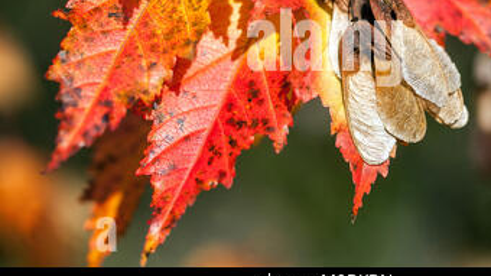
Please report the distance between the lens and the winged seed pair near <384, 67>. In cm, please. Return JSON.
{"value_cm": 13.1}
What's the depth of the pale translucent wing near <366, 114> in this frame? In cm, please. Return JSON.
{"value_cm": 12.8}
Of the leaf with dark spots near <135, 10> and the point at <126, 194>, is the latter farther from the camera? Return JSON.
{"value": true}
Where along the depth axis is the point at <415, 61>, counting from the camera? In cm, please. Return JSON.
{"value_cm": 13.2}
Could you estimate how far the point at <201, 94> is from the camera? In cm, please. Return JSON.
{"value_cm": 13.6}
Distance between the leaf with dark spots near <135, 10> and the pale translucent wing near <366, 114> please
In cm, please. Return JSON.
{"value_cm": 4.1}
How far away from the viewer does the point at <231, 32> sit? In cm, please. Return JSON.
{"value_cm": 13.7}
